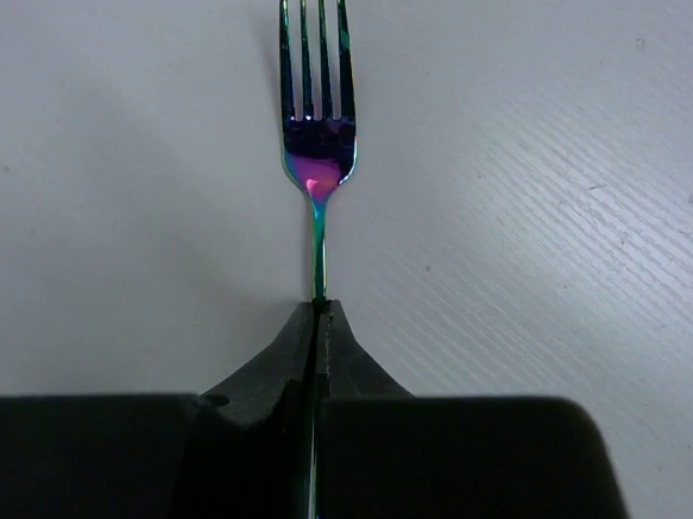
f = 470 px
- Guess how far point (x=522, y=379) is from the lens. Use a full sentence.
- From the look of it, point (x=522, y=379) is 149 millimeters from the camera.
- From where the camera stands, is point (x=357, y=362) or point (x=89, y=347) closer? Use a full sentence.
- In the depth comparison of point (x=357, y=362) and point (x=89, y=347), the closer one is point (x=357, y=362).
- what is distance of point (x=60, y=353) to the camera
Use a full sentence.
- Point (x=60, y=353) appears at a camera distance of 155 millimeters.
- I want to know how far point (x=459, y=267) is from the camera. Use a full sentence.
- In camera coordinates, point (x=459, y=267) has a depth of 148 millimeters.
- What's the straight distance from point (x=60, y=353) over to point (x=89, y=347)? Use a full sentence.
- The vector from point (x=60, y=353) to point (x=89, y=347) has a length of 11 millimeters.
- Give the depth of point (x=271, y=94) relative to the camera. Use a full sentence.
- The camera's distance to point (x=271, y=94) comes out to 147 millimeters.
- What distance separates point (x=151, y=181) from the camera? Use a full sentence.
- The camera is separated from point (x=151, y=181) by 151 millimeters.
